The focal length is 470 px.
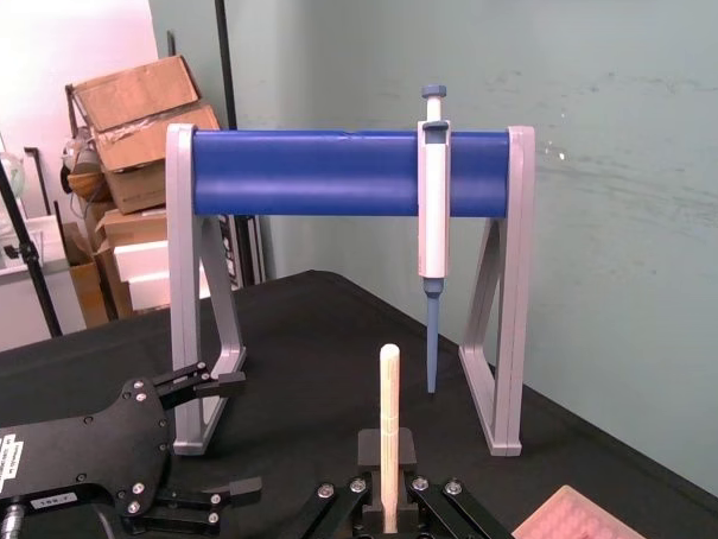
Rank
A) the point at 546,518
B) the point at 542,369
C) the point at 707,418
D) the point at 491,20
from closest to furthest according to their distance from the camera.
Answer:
the point at 546,518 < the point at 707,418 < the point at 491,20 < the point at 542,369

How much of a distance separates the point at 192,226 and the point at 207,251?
2.88 inches

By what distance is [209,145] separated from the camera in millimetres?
377

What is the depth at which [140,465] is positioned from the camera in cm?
26.1

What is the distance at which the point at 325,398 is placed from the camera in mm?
491

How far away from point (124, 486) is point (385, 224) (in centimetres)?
90.2

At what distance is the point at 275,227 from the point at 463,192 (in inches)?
50.72

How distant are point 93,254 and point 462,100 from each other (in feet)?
5.890

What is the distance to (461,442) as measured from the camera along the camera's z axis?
0.431 m

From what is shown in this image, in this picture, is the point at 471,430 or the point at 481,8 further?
the point at 481,8

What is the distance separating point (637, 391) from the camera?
69.2 cm

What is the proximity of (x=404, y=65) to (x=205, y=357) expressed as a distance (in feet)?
2.229

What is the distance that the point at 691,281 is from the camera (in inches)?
23.54

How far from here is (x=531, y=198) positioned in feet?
1.222

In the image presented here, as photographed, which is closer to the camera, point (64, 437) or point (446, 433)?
point (64, 437)

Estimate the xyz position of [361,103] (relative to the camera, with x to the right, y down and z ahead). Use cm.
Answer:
(0.5, -37.5, 105.9)

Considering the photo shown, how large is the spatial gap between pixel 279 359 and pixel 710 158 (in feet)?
1.851

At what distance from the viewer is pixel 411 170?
14.81 inches

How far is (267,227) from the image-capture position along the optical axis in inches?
65.64

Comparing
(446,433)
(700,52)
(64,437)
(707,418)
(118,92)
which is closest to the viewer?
(64,437)

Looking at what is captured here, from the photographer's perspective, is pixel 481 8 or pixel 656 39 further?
pixel 481 8

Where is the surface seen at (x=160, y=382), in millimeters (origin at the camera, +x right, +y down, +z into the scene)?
(-132, 76, 309)

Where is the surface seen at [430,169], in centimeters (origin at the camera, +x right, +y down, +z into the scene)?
(5.3, -7.5, 35.1)
